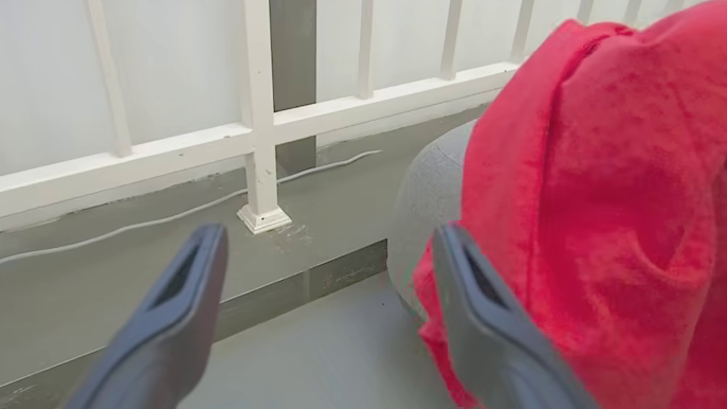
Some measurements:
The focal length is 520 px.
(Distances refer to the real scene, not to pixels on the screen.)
straight-line distance point (188,35) to point (548,270) - 878 millimeters
point (353,132) depth estimate - 1174 millimeters
point (648,67) distance to camera - 167 millimeters
point (188,35) depth estimate - 904 millimeters
depth to point (385,193) - 994 millimeters
